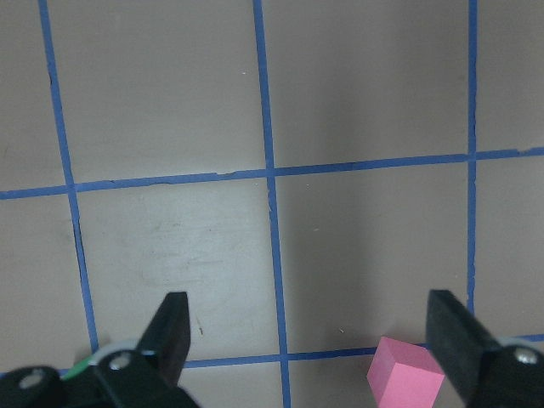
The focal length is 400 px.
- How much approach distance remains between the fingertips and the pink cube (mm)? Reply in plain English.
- The pink cube is 252mm ahead.
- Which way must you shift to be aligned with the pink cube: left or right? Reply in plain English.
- The answer is right.
